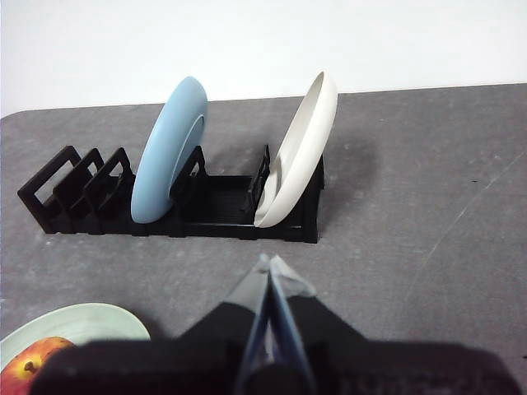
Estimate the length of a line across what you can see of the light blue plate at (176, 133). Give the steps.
True size ≈ 18.3 cm
Opposite edges: (137, 222), (199, 83)
Apparent size = √((199 − 137)² + (222 − 83)²) = 152 px
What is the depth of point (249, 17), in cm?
71.3
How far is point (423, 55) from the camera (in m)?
0.699
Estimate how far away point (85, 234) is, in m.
0.535
